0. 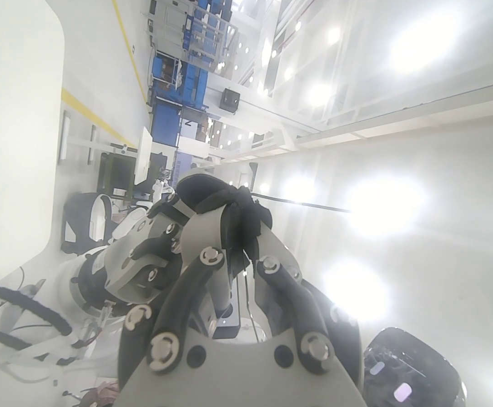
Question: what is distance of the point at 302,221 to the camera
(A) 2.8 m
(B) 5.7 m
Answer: B

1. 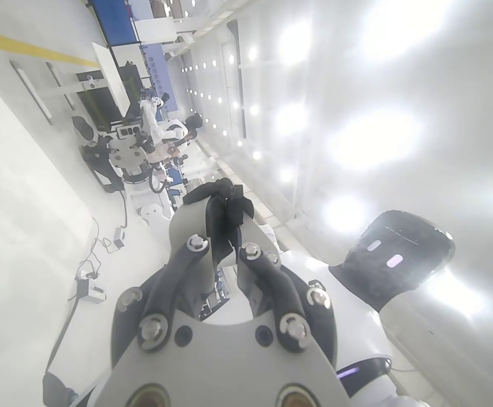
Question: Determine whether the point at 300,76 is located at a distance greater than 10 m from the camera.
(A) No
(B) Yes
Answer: A

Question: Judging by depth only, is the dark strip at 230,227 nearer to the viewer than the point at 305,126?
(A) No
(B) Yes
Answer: B

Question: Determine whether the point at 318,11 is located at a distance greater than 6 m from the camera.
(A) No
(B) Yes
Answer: A

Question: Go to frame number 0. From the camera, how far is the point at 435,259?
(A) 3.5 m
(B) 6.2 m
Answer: A

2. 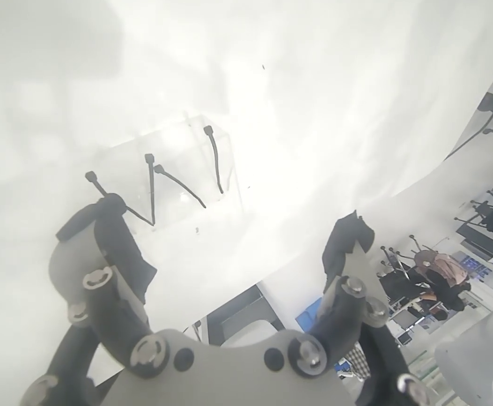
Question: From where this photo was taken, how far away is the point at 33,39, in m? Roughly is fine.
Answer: 0.1 m

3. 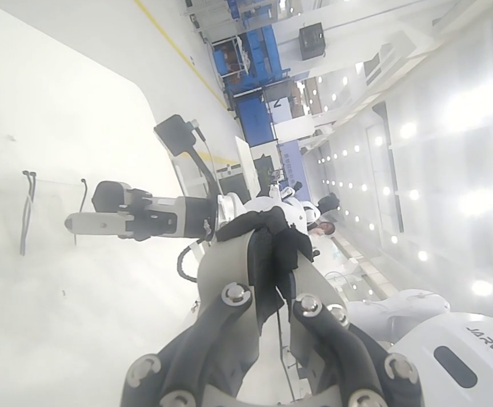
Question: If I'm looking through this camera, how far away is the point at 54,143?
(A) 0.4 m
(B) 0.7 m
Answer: A

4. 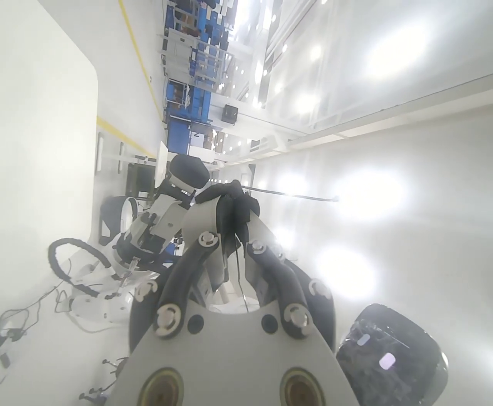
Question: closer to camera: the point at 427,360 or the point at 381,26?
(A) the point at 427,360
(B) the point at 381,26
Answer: A

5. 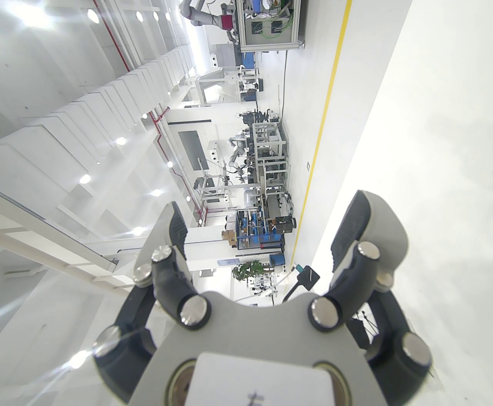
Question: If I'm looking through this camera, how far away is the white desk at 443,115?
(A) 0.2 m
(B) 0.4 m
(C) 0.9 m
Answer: A

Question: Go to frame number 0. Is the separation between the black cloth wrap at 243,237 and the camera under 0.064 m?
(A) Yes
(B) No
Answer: B

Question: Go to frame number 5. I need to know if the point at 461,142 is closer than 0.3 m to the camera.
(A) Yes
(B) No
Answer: A

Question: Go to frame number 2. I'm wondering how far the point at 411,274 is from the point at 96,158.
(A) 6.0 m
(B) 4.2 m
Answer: B

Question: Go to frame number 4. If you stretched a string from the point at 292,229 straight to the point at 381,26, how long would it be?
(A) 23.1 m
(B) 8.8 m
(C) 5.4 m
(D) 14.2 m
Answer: C

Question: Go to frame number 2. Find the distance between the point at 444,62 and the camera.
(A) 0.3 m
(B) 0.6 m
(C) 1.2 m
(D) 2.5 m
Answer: A

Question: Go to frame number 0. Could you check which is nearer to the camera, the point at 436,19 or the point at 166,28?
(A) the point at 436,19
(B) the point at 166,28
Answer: A

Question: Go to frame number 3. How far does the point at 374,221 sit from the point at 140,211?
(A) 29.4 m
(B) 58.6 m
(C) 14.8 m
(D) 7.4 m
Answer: D

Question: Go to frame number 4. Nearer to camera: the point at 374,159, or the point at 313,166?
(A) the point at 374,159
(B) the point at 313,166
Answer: A

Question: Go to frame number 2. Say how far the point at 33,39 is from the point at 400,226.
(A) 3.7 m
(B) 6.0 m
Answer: A

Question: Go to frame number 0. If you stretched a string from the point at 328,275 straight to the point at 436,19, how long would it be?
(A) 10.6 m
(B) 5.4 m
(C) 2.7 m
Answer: B

